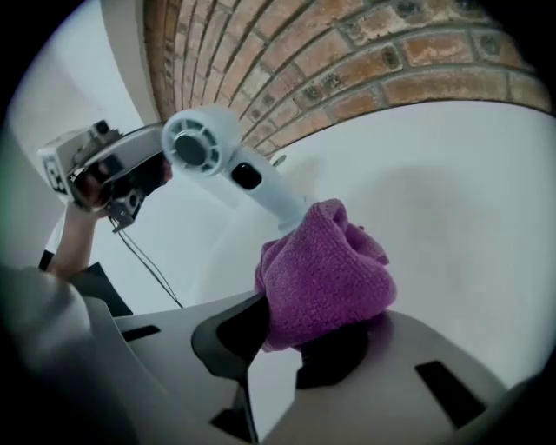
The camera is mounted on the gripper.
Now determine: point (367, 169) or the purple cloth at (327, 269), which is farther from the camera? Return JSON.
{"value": "point (367, 169)"}
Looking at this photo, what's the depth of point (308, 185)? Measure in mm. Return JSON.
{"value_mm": 239}
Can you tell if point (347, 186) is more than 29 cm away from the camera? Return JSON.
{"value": false}
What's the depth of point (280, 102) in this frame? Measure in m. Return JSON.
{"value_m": 0.272}
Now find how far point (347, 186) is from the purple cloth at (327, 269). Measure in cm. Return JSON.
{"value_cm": 15.2}
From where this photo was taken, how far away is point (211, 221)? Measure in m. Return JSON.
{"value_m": 0.776}
